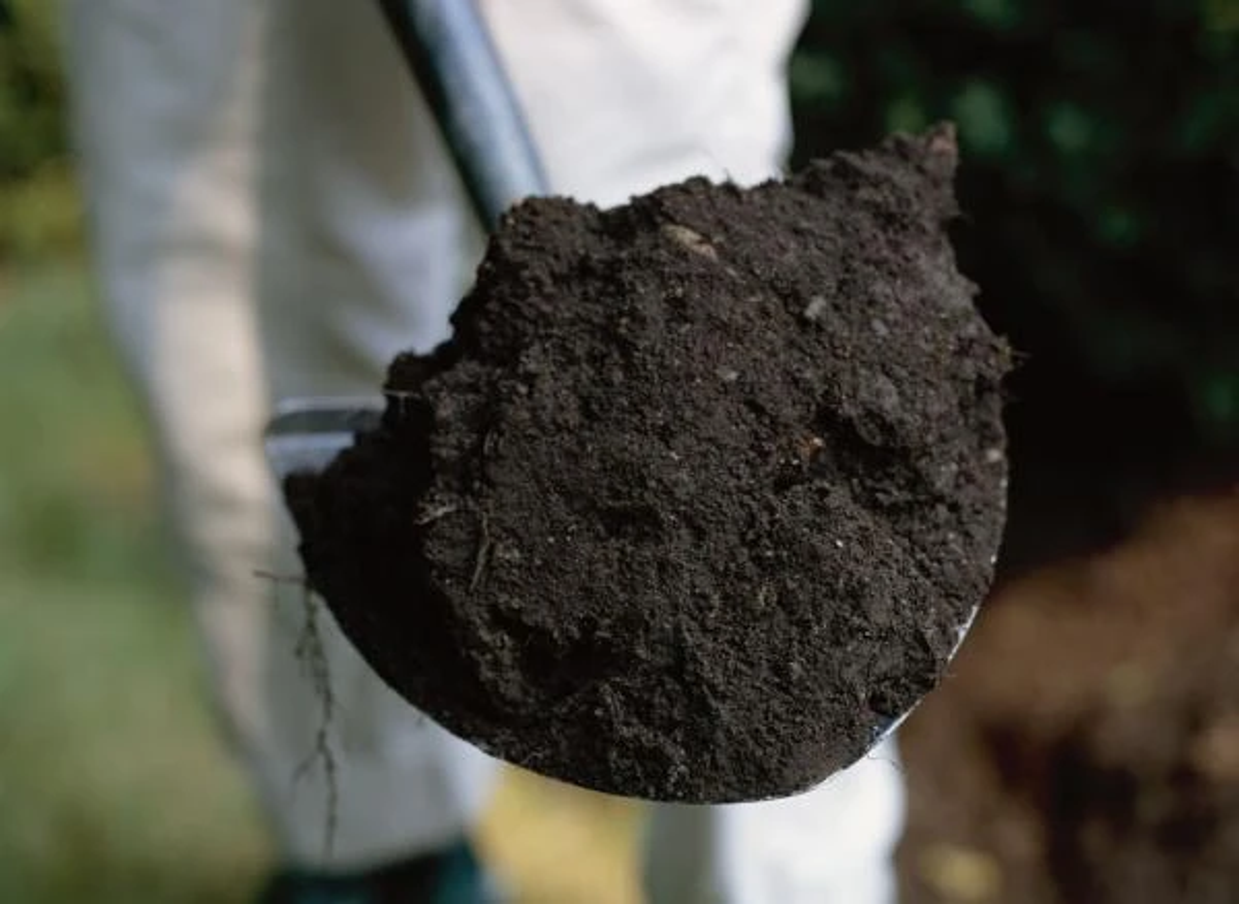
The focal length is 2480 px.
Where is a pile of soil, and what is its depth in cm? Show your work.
Location: (684, 481)
Endpoints: (387, 680), (969, 289)
Size in the image = √((969 - 387)² + (680 - 289)²) = 701 px
True size ≈ 21.0 cm
Depth = focal length × true size / size in the image = 2480 × 21.0 / 701 = 74.3 cm
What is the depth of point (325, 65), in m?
1.01
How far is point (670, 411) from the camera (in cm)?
73.3
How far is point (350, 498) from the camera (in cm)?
77.7
